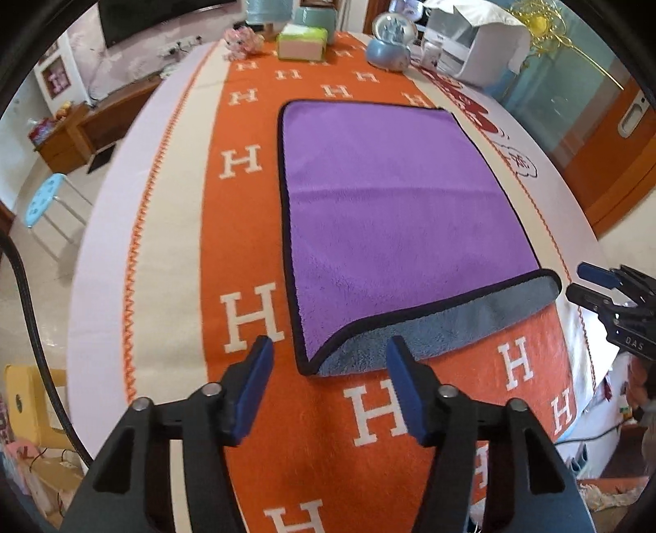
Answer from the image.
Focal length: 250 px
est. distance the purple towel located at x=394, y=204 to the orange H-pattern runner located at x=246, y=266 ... 14.8 centimetres
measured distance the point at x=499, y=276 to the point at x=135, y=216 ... 38.4 centimetres
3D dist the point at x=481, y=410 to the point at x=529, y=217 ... 33.4 centimetres
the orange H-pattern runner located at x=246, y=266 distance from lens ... 19.7 centimetres
